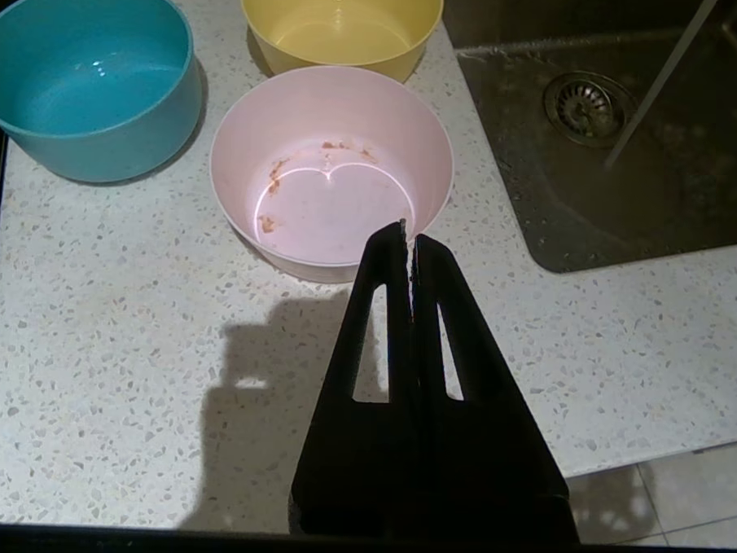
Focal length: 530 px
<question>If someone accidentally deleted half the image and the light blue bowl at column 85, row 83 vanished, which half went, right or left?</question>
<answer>left</answer>
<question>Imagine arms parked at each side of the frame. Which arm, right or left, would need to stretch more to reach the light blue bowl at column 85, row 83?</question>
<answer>right</answer>
